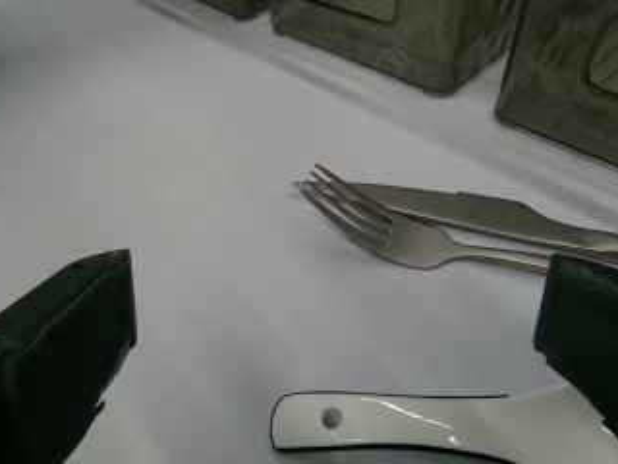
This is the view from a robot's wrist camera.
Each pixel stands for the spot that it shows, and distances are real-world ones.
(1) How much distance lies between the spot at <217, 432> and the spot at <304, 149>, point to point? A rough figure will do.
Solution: About 5 inches, straight-line.
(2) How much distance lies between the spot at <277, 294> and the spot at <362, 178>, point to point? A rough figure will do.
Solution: About 3 inches, straight-line.
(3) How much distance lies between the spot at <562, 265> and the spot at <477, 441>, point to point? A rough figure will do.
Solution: About 3 inches, straight-line.
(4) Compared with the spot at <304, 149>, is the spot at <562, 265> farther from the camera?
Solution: no
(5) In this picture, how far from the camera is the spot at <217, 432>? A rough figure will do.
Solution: I'd say 5 inches.
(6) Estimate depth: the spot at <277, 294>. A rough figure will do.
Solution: 6 inches or so.
